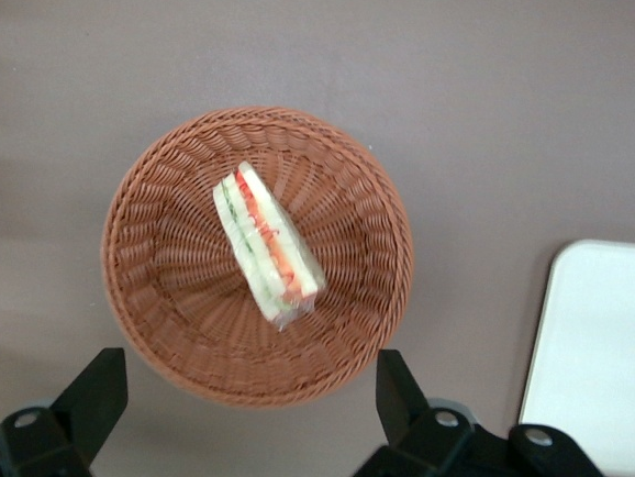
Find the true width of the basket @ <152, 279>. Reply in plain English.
The basket @ <152, 279> measures 29.0cm across.
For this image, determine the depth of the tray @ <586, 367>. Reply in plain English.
In this image, the depth of the tray @ <586, 367> is roughly 47.2cm.
